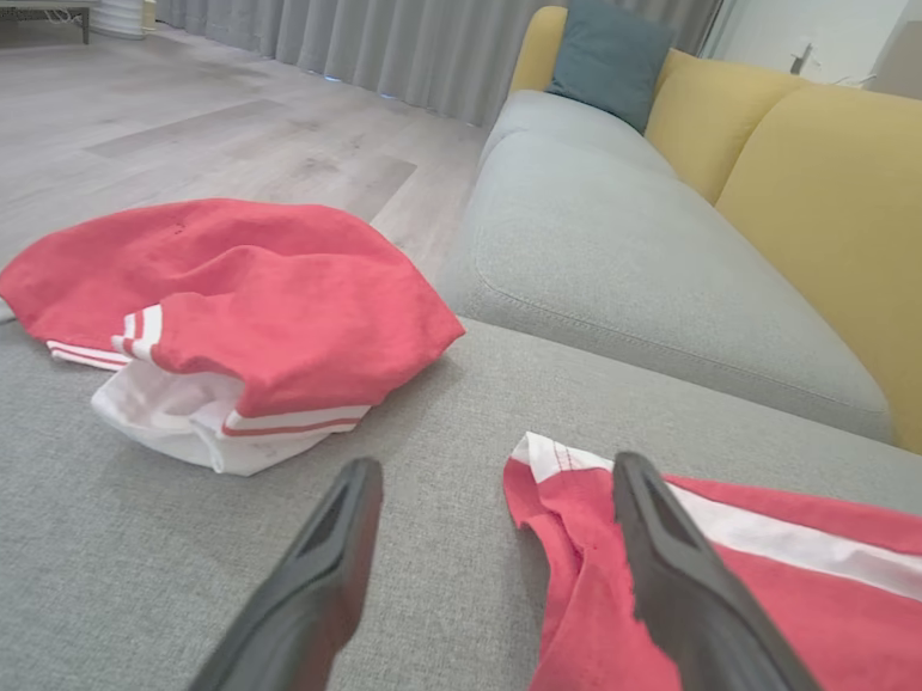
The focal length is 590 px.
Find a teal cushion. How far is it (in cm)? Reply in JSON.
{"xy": [614, 48], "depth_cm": 241.4}
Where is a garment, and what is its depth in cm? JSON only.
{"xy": [257, 311], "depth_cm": 25.0}
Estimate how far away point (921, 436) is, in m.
0.695
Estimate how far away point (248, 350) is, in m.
0.223
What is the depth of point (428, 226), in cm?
172.2
